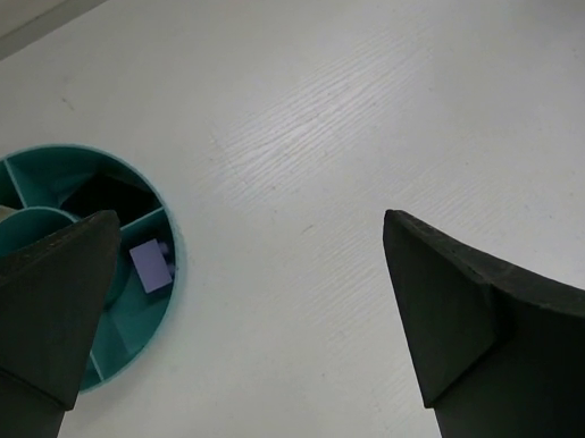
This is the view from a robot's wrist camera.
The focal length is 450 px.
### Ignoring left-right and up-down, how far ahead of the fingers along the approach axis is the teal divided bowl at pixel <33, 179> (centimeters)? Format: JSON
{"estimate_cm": 10.5}

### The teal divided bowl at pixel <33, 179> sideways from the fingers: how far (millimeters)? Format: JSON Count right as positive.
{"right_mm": -152}

